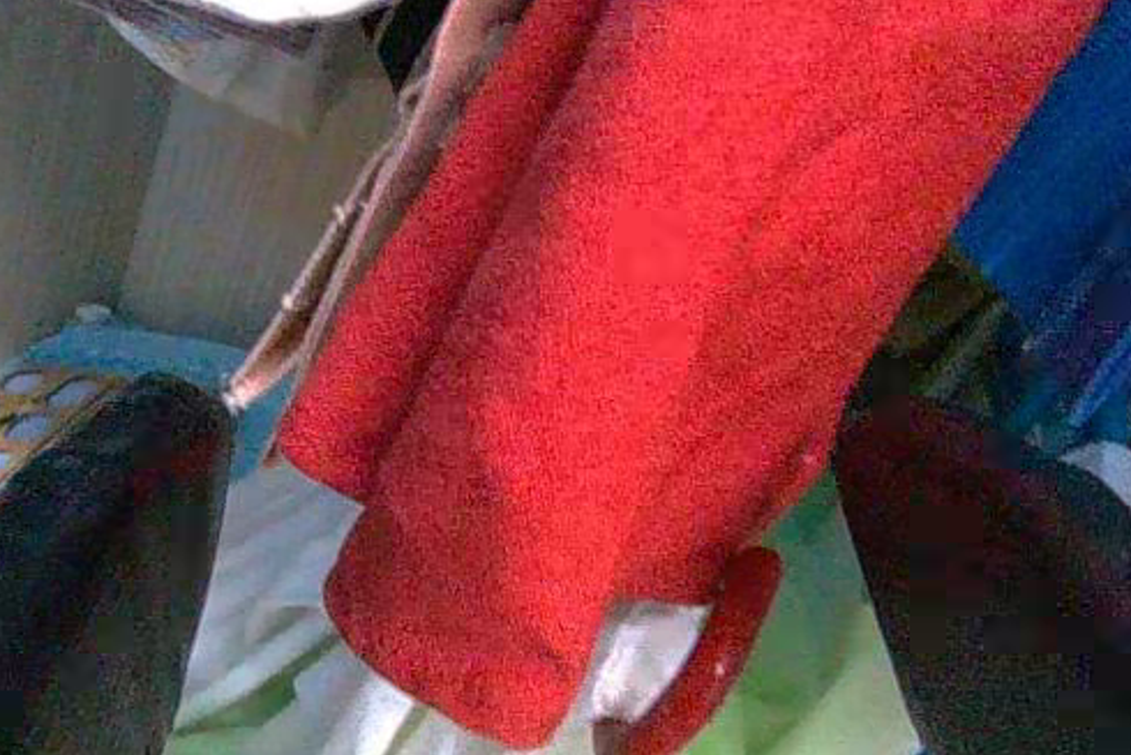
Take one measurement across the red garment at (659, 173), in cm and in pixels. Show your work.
True span ≈ 4.7 cm
Opposite edges: (495, 68), (890, 321)
Apparent span = √((890 − 495)² + (321 − 68)²) = 469 px
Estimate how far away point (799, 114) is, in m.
0.082
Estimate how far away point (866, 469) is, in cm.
10.1
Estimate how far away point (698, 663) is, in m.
0.112
